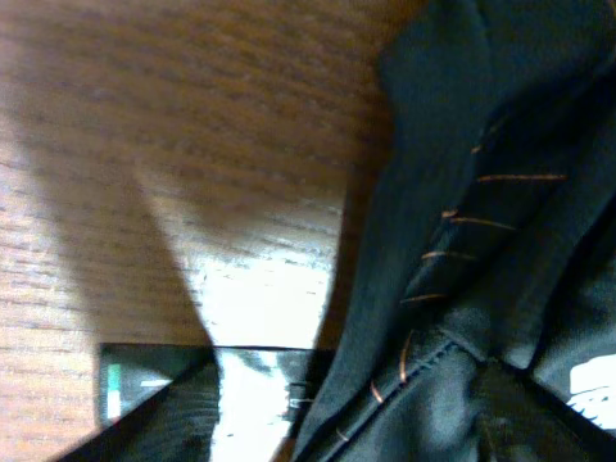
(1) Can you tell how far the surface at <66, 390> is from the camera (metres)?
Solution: It's about 0.095 m away.
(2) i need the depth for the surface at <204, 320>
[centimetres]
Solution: The camera is 9.1 cm from the surface at <204, 320>.
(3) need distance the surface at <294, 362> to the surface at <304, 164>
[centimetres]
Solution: Somewhere around 4.9 cm.
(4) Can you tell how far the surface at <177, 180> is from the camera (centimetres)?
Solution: 7.8 cm.
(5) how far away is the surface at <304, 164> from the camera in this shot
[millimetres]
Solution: About 79 mm.
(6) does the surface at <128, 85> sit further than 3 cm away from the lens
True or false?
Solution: True
